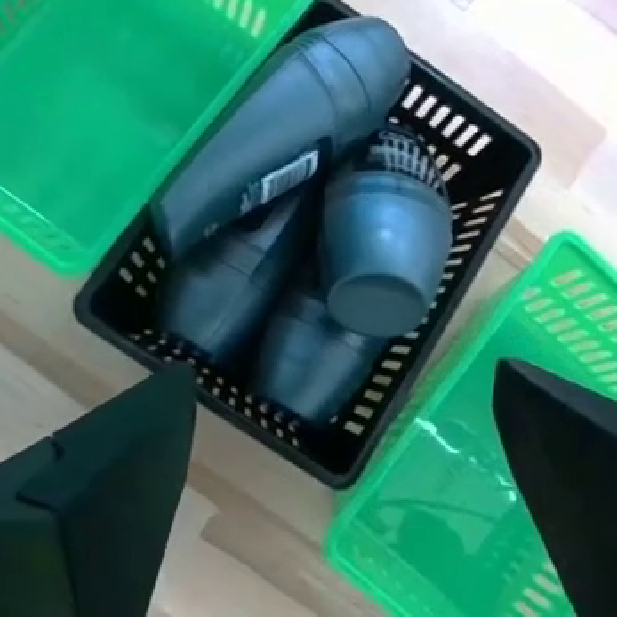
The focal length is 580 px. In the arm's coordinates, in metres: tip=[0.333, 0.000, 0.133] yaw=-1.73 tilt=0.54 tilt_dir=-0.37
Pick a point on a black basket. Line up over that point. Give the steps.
Black basket: at (457, 128)
Going straight down, the gripper lands at: (298, 390)
Offset right in the image ≈ 0.066 m
Offset up in the image ≈ 0.107 m
Image right, in the arm's axes = (cos(yaw), sin(yaw)) = (cos(-1.73), sin(-1.73)) = (-0.159, -0.987)
Image up, in the arm's axes = (-sin(yaw), cos(yaw)) = (0.987, -0.159)
Move = offset right * image right + offset up * image up = 0.066 * (-0.159, -0.987) + 0.107 * (0.987, -0.159) = (0.095, -0.082) m
New position = tip + move = (0.333, 0.000) + (0.095, -0.082) = (0.428, -0.082) m
Length of the move = sqrt(0.095^2 + (-0.082)^2) = 0.125 m
Lined up to begin with (within 0.02 m)? 0.125 >= 0.02, so no
